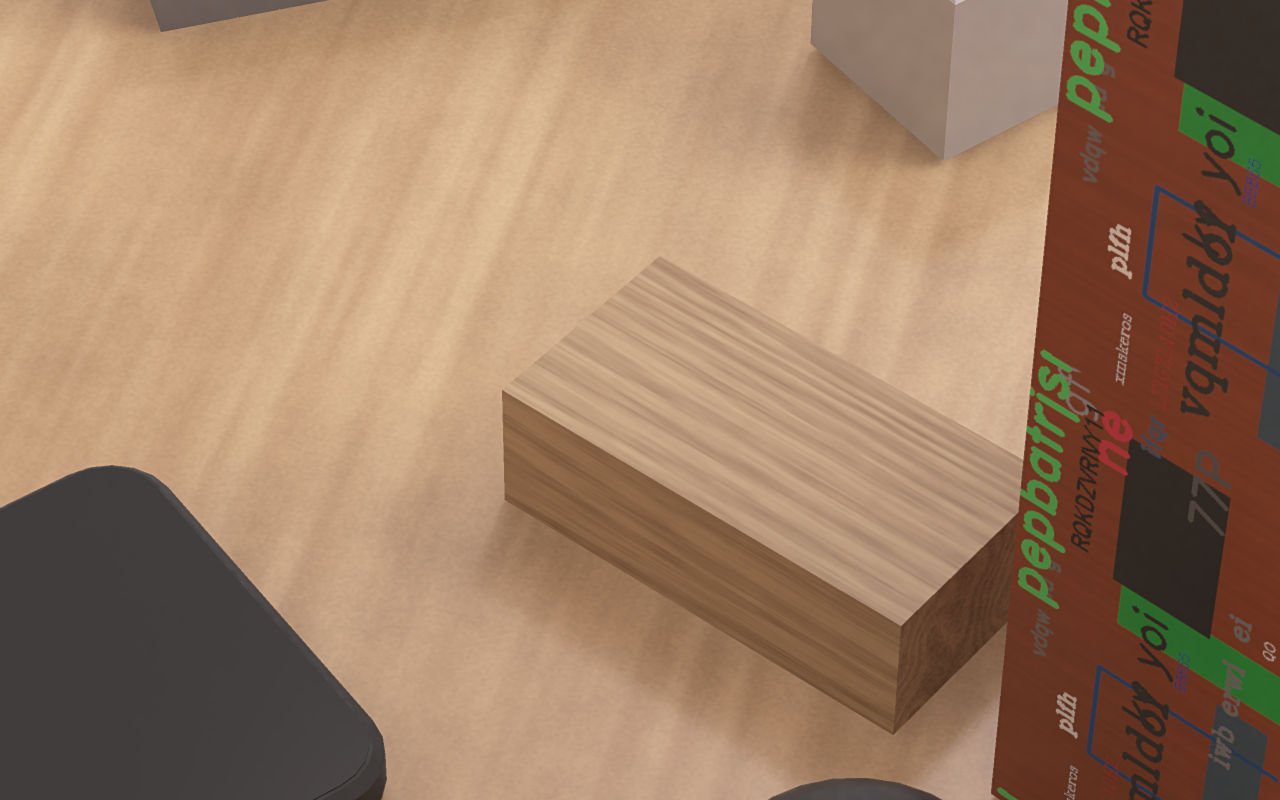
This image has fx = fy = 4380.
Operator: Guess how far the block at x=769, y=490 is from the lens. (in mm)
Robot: About 576 mm.
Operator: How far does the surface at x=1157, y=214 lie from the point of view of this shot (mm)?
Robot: About 480 mm.
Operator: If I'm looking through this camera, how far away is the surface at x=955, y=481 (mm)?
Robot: About 577 mm.
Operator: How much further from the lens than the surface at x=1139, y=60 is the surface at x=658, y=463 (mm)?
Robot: About 111 mm.
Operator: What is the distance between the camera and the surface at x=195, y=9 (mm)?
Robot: About 672 mm.
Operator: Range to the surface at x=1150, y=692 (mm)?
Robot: About 530 mm.
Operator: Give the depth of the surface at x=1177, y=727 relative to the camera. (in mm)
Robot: About 530 mm.
